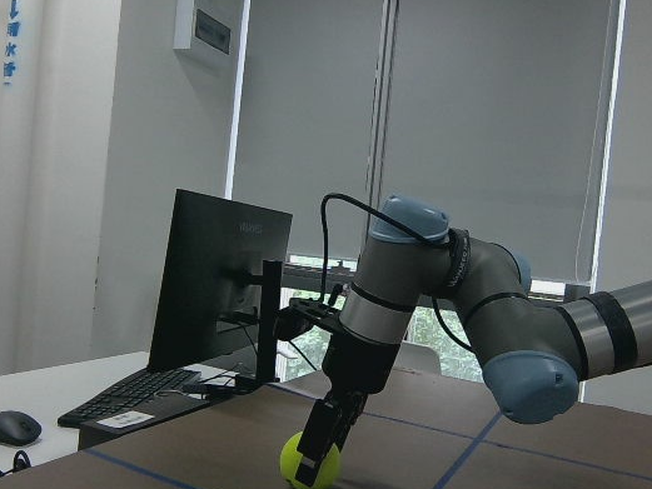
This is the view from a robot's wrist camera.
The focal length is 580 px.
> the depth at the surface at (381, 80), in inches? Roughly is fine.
55 inches.
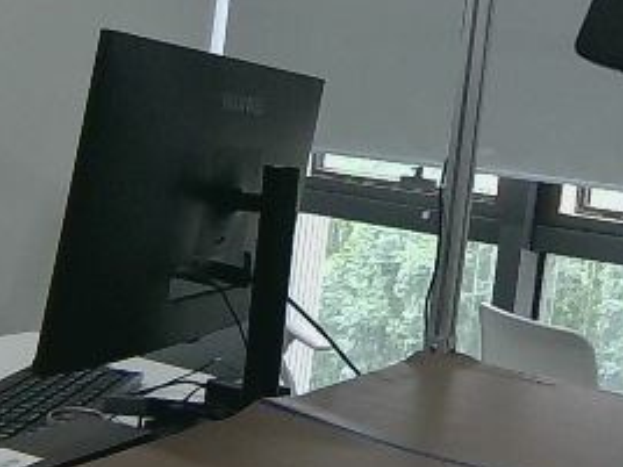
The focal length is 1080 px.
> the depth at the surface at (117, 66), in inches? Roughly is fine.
39 inches.
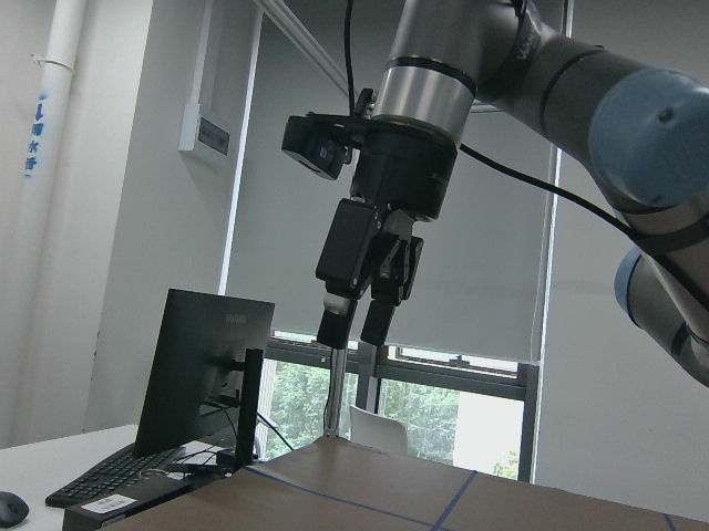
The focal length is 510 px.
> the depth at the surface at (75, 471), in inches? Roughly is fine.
46 inches.
